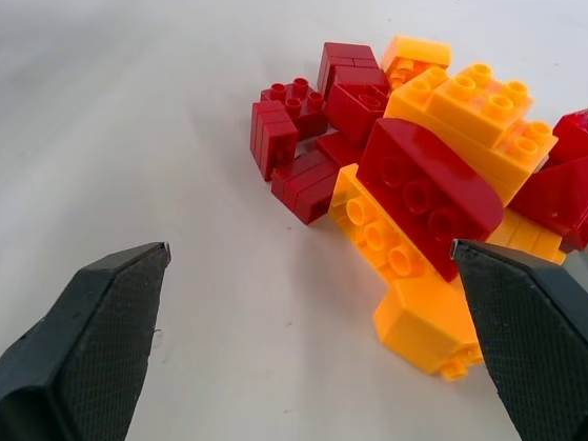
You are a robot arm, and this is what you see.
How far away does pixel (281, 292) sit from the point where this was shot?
16.6 cm
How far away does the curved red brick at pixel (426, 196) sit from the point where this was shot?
13.5 cm
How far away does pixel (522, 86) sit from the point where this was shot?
15.2 cm
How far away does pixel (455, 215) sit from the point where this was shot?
12.8 cm
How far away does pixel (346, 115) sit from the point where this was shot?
19.7 cm
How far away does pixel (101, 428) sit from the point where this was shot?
6.6 cm
